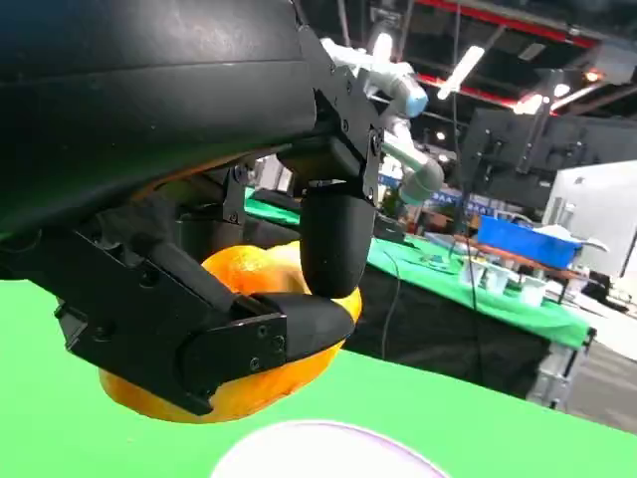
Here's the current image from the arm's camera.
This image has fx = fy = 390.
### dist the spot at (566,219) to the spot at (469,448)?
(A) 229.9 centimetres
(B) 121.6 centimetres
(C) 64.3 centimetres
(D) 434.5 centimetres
B

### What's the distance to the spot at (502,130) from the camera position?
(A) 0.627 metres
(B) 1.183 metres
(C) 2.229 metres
C

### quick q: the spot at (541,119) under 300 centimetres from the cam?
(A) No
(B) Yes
B

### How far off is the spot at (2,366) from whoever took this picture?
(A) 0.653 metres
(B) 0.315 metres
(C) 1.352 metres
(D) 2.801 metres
B

